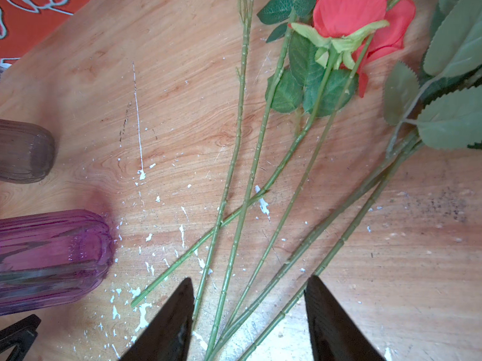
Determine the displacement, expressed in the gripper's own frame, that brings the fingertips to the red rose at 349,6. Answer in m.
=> 0.073 to the right, 0.116 up, 0.122 forward
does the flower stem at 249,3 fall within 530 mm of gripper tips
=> yes
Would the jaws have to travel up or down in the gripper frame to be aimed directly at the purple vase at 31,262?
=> down
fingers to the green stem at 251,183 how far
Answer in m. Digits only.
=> 0.100
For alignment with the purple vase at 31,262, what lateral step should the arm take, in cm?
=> 23.2 to the left
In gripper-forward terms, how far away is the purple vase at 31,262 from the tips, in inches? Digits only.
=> 3.8
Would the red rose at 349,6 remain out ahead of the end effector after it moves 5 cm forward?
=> yes
